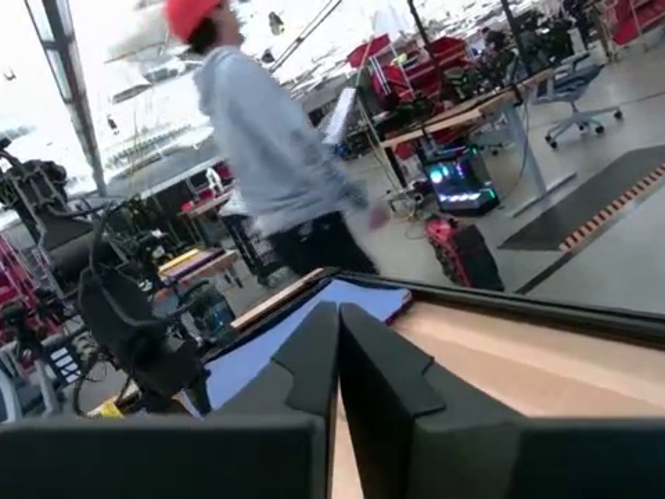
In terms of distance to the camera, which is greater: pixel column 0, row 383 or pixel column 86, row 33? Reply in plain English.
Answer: It would be pixel column 86, row 33.
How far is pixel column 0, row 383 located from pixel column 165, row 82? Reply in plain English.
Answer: It's about 3.7 meters.
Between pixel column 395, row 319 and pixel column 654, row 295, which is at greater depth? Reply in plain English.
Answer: Pixel column 654, row 295 is further away.
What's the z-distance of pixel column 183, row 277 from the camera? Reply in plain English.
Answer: Pixel column 183, row 277 sits about 2.4 meters away.
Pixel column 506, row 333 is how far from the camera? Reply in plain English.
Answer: Roughly 0.5 meters.
